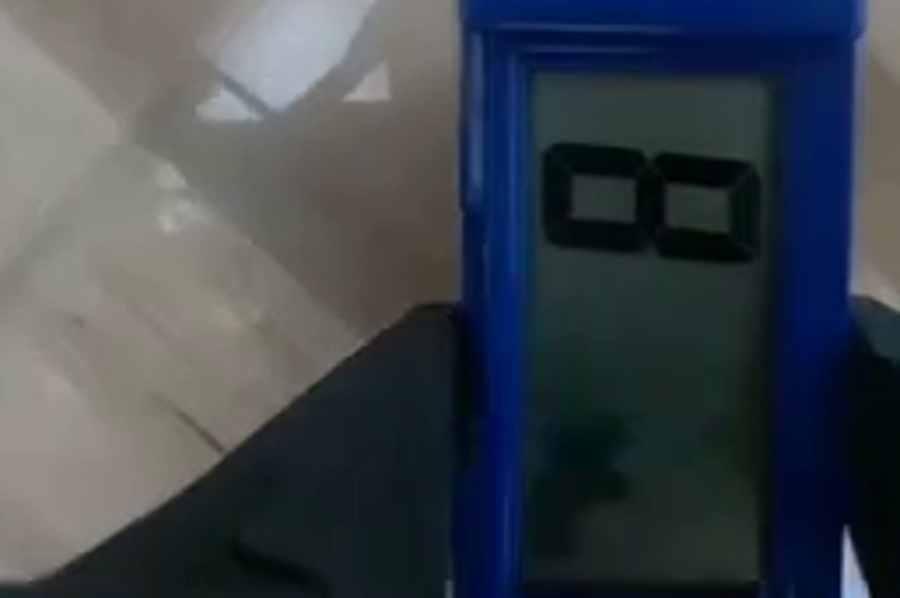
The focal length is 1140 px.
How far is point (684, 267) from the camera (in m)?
0.098
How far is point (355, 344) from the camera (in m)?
0.123
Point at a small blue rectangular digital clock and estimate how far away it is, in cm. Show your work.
Location: (653, 89)
Endpoints: (466, 334), (844, 344)
Size in pixels = √((844 - 466)² + (344 - 334)²) = 378 px
Actual size ≈ 3.2 cm
Depth = focal length · actual size / size in pixels = 1140 · 3.2 / 378 = 9.7 cm
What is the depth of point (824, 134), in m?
0.096
